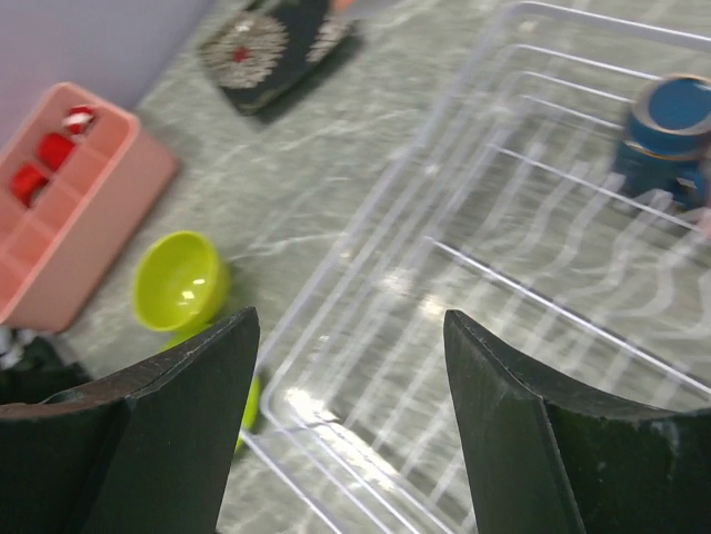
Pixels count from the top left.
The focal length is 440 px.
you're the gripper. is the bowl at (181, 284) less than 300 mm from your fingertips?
No
